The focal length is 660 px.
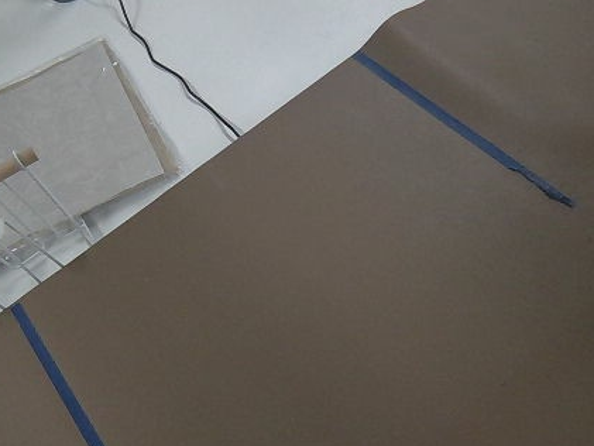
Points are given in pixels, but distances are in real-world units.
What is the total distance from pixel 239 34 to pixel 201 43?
0.167ft

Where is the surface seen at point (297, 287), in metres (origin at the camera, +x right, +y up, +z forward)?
(0.000, -0.052, 0.534)

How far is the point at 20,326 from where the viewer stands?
1.825 feet

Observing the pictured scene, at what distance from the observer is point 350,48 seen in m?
0.806

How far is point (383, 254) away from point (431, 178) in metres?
0.083

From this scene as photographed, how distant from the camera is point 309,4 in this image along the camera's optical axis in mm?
858

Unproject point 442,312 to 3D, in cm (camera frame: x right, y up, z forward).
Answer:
(11.0, -6.8, 50.3)

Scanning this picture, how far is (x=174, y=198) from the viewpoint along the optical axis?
0.602 metres

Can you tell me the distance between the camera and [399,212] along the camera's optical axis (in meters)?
0.556

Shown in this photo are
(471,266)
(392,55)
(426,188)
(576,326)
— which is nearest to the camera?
(576,326)

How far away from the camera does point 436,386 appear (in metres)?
0.475

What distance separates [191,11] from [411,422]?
64.3cm

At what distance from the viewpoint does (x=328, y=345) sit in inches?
19.83

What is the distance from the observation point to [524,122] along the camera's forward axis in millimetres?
584

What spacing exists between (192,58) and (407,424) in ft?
1.834

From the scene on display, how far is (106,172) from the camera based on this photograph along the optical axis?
0.757 m

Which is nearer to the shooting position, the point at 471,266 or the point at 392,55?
the point at 471,266

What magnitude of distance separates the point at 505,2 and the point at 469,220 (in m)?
0.254

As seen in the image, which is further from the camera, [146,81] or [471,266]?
[146,81]

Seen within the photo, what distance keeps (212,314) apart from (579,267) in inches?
11.22

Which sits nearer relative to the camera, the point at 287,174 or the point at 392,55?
the point at 287,174

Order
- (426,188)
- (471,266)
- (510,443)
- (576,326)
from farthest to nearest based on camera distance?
1. (426,188)
2. (471,266)
3. (576,326)
4. (510,443)

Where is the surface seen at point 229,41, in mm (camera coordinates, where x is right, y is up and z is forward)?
(-87, 232, 849)
